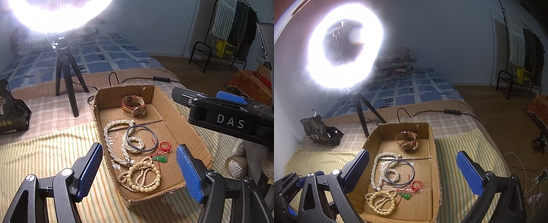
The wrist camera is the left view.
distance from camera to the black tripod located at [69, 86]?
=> About 12.1 inches
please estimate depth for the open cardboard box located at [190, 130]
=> About 10.4 inches
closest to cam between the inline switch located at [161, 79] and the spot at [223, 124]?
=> The spot at [223, 124]
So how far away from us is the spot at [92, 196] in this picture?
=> About 7.5 inches
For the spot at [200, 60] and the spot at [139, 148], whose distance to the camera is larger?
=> The spot at [200, 60]
